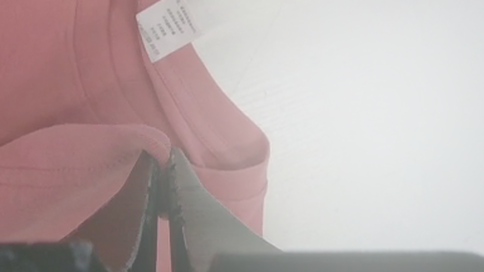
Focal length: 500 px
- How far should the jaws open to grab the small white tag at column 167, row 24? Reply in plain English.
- Around 0.030m across.
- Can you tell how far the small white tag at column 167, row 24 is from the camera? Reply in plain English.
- Estimated at 0.251m.
